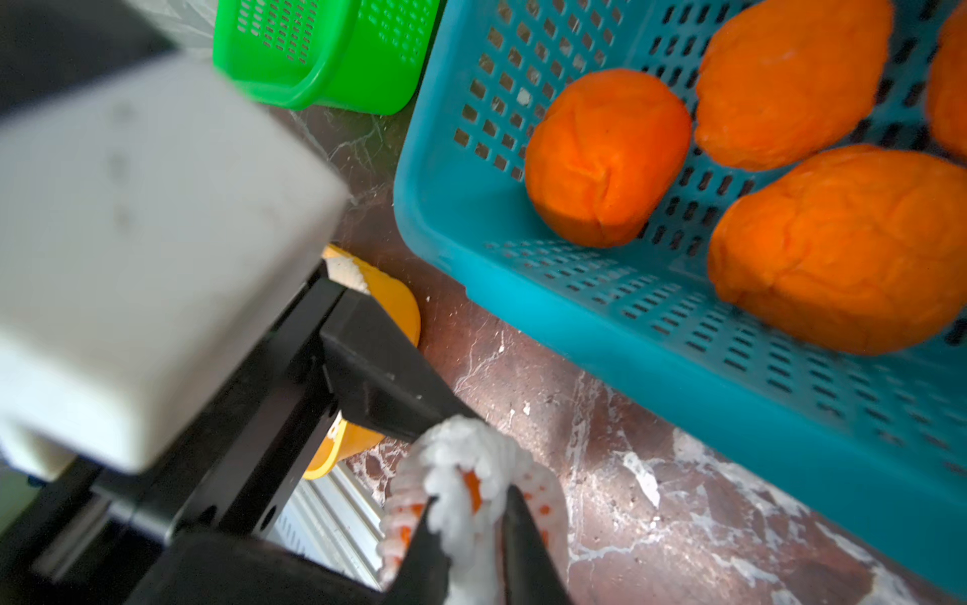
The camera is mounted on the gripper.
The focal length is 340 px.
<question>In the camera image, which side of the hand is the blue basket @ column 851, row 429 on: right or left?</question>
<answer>Right.</answer>
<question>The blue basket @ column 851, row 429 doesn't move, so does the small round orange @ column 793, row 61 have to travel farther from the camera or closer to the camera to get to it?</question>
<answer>Closer.</answer>
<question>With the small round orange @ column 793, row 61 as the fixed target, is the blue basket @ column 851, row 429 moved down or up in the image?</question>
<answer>Up.</answer>
